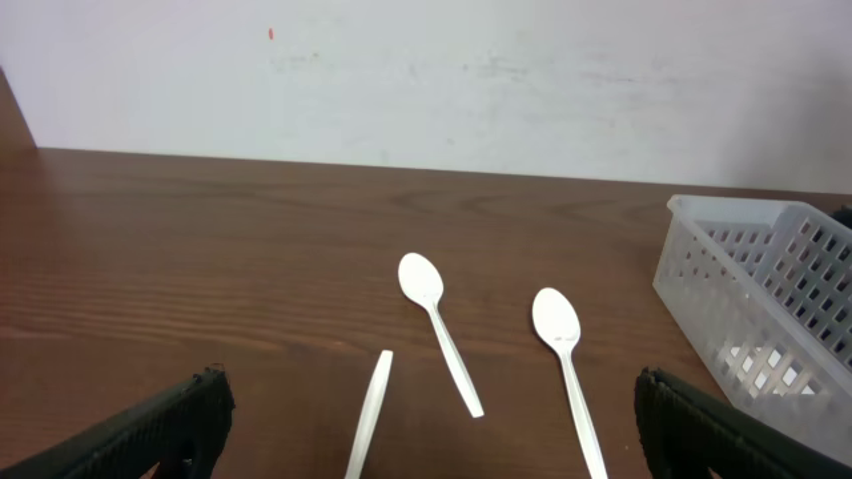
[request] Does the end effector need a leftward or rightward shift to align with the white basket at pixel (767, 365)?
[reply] Right.
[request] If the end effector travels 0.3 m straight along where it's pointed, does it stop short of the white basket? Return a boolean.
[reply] False
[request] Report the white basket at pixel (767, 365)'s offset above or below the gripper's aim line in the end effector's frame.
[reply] Down 0.112 m.
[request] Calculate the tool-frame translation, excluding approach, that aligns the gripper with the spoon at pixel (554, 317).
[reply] Right 0.103 m, down 0.141 m.
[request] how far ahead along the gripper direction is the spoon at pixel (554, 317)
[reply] 0.220 m.
